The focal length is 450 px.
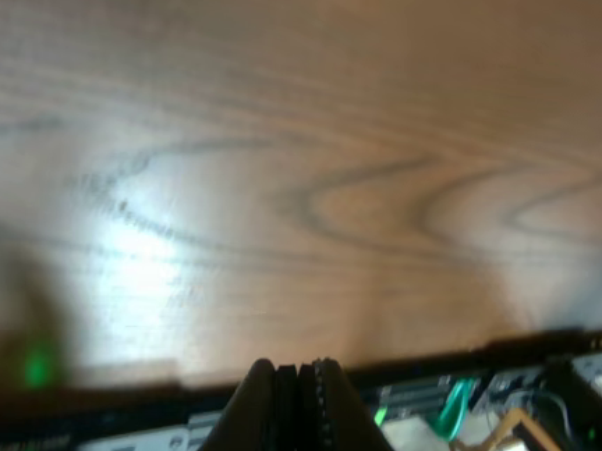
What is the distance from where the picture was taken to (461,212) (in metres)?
0.34

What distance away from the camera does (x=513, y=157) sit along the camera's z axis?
331 mm

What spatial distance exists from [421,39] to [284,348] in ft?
0.77

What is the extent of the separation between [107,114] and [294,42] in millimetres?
97

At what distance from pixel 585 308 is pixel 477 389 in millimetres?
168

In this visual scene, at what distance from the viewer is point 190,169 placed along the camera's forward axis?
240 millimetres

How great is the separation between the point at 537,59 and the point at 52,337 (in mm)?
345

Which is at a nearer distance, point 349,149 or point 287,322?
point 349,149

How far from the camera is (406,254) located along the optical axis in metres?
0.34

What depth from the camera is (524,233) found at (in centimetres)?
38.7

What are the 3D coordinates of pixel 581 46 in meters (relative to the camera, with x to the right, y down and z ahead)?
(0.185, -0.118, 0.297)

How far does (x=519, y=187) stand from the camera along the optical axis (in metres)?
0.35

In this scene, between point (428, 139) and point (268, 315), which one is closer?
point (428, 139)

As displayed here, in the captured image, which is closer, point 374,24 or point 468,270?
point 374,24

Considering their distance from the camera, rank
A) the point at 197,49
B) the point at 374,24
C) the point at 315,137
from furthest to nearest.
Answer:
the point at 315,137 → the point at 374,24 → the point at 197,49

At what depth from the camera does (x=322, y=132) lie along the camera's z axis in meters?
0.26

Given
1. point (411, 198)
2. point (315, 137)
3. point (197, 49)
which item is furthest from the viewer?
point (411, 198)

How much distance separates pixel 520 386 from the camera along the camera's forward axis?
1.594ft

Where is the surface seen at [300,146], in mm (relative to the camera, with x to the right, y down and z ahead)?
(0, -45, 258)

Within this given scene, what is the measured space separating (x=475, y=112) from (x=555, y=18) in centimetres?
7.1

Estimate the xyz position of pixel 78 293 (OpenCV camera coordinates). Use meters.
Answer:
(-0.126, 0.038, 0.255)

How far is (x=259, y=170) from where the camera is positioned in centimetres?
25.7

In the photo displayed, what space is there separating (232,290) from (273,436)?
23.1 centimetres
